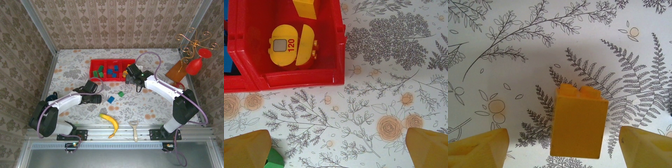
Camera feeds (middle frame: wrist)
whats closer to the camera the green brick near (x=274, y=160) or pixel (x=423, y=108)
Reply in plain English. That would be the green brick near (x=274, y=160).
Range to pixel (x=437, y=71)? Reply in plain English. 0.229 meters.
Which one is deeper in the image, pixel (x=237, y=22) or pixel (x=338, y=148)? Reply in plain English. Pixel (x=338, y=148) is the more distant one.
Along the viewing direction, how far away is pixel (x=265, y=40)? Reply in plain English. Estimated at 0.196 meters.
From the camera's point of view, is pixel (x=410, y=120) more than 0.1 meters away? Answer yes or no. yes
